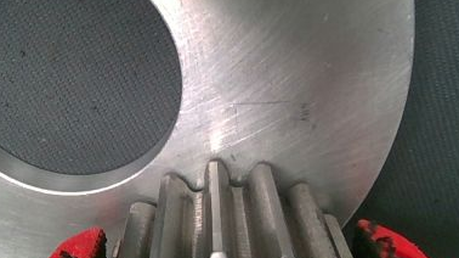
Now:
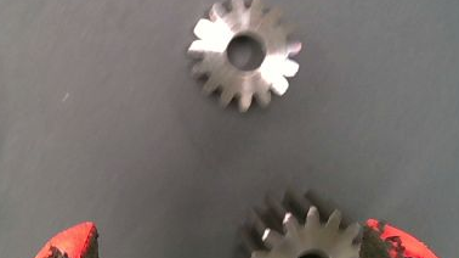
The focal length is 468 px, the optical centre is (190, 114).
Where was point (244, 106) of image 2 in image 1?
out of view
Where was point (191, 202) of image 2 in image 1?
out of view
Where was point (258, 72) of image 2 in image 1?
out of view
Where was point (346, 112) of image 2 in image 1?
out of view
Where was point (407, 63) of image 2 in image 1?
out of view
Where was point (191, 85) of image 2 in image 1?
out of view
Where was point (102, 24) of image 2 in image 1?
out of view
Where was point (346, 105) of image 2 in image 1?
out of view
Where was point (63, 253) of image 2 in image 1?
on the gripper
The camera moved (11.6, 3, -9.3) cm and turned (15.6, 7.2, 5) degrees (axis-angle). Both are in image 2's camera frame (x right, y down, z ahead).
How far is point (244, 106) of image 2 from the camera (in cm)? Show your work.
In image 1: out of view, so can't triangulate
Estimated depth ≈ 20.0 cm
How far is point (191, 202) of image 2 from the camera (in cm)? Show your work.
In image 1: out of view, so can't triangulate
Estimated depth ≈ 21.1 cm
